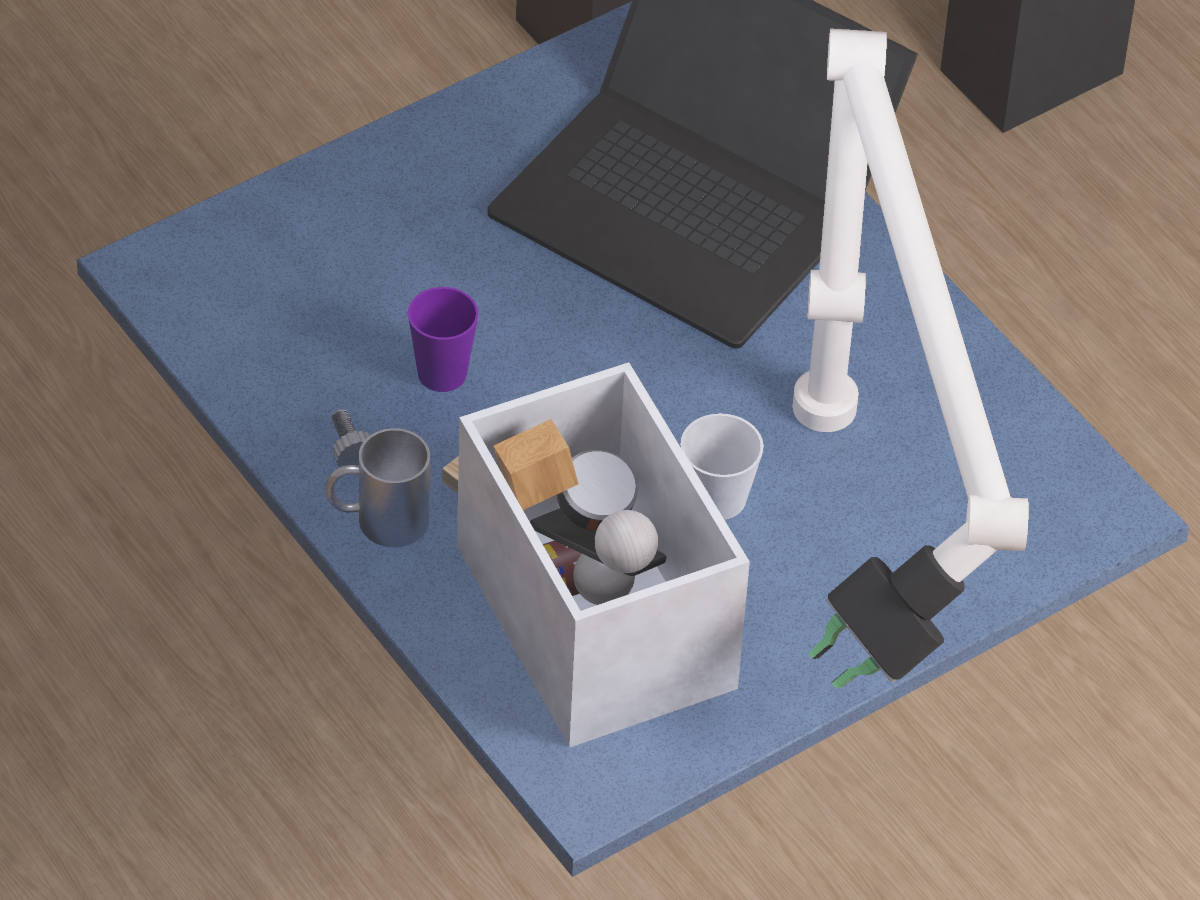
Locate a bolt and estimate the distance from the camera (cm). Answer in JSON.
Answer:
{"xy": [347, 439], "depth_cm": 546.4}

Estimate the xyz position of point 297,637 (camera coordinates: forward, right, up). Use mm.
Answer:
(6276, -386, -239)

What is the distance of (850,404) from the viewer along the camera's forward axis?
5537mm

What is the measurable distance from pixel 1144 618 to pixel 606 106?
105.6 cm

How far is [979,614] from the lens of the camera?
5.393 meters

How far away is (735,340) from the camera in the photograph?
562.1 cm

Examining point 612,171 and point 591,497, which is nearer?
point 591,497

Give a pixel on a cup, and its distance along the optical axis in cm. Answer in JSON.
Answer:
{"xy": [724, 458], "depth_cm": 548.4}

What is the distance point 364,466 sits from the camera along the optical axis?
535.3 centimetres

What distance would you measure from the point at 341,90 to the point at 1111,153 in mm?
1082

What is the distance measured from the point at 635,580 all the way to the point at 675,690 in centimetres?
18.4

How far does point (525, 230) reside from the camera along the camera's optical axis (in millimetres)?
5721

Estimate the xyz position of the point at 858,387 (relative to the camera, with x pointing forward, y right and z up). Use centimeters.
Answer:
(559.8, 29.4, 7.1)

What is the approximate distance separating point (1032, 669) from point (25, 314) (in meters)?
1.441

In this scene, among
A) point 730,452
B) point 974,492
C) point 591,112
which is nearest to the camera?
point 974,492

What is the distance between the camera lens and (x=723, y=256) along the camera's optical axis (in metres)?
5.703

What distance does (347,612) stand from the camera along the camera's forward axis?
6.305m

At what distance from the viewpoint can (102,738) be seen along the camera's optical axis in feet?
20.221

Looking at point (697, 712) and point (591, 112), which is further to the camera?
point (591, 112)
